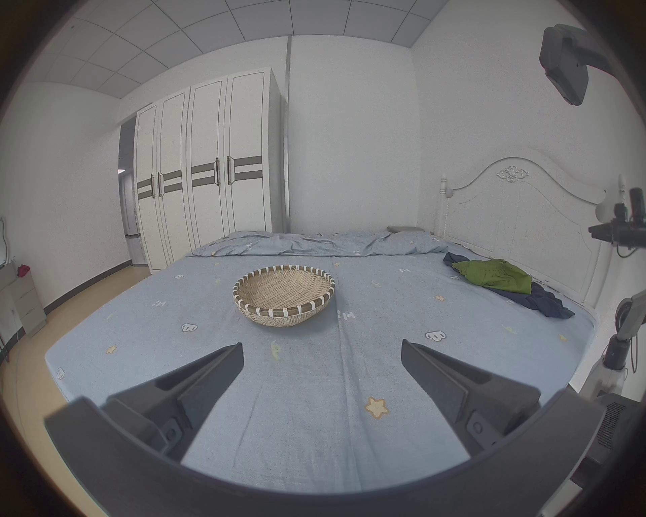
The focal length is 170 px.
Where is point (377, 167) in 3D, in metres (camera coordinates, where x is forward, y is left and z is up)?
(1.765, -0.610, 1.024)

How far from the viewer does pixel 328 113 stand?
155.7cm

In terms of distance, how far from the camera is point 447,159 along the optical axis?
1.236m

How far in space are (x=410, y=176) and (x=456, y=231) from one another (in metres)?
0.944

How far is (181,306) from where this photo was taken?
17.61 inches

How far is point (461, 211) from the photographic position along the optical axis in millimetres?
1137

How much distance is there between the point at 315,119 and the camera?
1.577m

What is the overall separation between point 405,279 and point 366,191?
4.840 ft

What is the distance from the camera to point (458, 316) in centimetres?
40.0

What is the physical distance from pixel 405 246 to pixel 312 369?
0.893 m

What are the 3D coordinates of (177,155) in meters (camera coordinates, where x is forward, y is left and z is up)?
(1.148, 1.322, 0.942)

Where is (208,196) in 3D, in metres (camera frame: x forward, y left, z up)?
(1.298, 0.988, 0.541)

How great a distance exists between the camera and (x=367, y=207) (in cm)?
190.3

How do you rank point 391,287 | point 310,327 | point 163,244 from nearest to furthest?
point 310,327
point 391,287
point 163,244

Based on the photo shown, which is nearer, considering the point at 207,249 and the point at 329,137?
the point at 207,249

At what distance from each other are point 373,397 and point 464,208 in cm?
147.7

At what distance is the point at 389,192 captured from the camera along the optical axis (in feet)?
6.088

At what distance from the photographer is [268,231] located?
1441 mm

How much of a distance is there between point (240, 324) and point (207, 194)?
139.9 cm

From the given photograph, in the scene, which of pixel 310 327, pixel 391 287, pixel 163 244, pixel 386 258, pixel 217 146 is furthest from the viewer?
pixel 163 244

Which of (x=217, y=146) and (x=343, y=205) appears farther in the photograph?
(x=343, y=205)

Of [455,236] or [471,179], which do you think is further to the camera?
[455,236]

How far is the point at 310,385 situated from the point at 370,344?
0.512 ft
